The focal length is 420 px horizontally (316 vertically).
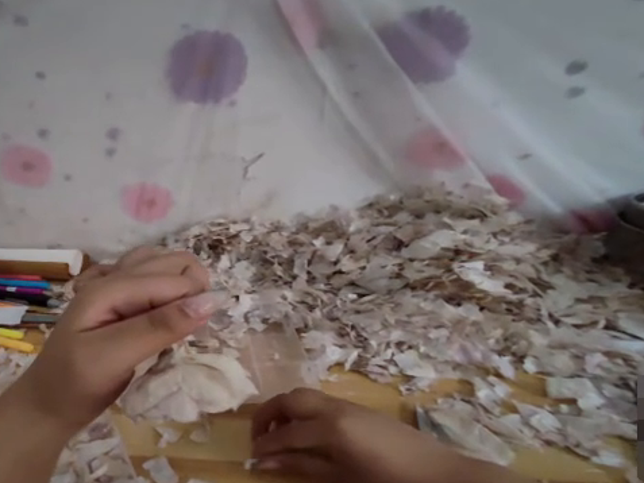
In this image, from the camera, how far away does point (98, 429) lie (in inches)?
11.42

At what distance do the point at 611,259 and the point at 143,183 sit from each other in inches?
23.62

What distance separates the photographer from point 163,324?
142mm

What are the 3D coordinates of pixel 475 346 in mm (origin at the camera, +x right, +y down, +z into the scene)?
(136, 134, 458)

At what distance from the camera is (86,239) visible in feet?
1.904

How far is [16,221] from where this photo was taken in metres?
0.538

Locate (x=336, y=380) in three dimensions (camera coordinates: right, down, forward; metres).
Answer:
(0.012, 0.173, 0.404)

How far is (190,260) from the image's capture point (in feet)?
0.612

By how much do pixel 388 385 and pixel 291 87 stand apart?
430mm

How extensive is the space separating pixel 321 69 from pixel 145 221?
320mm

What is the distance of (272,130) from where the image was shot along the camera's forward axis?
54.4cm

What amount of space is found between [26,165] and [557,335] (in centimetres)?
65.4

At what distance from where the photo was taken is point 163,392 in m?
0.123

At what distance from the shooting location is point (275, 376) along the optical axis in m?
0.399

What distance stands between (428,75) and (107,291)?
0.500 metres

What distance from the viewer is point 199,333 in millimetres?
442

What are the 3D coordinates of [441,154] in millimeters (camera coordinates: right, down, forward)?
(124, -130, 583)
